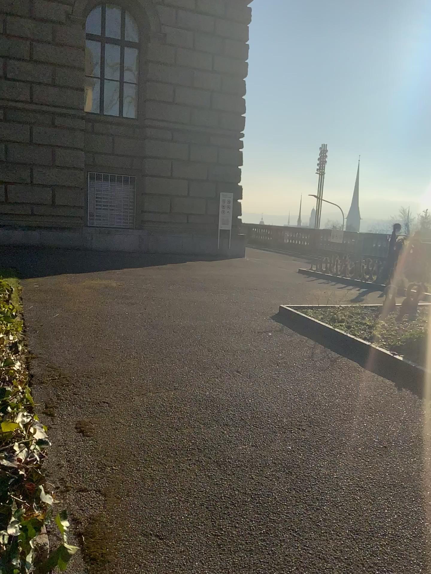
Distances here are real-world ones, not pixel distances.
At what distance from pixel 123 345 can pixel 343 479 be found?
254 cm

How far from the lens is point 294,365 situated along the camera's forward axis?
4.30 meters

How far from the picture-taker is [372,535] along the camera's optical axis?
2.12 metres

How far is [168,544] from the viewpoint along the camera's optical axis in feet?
6.58

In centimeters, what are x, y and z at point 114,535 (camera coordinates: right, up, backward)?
(-43, -109, -203)

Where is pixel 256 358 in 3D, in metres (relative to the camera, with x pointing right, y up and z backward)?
(0.38, -0.73, -4.43)

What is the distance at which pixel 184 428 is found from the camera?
2.97 meters

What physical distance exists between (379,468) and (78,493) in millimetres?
1625

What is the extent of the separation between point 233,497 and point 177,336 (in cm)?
271

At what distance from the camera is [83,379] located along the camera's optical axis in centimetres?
361

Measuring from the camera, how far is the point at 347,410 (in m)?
3.43

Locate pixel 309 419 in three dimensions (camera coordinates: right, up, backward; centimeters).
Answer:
(65, -94, -323)

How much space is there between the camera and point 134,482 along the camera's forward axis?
2.39 metres

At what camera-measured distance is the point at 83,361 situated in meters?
3.99

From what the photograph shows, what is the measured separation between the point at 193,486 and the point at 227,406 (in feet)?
3.24

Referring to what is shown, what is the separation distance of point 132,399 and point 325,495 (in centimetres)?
149

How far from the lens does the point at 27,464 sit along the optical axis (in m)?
0.92
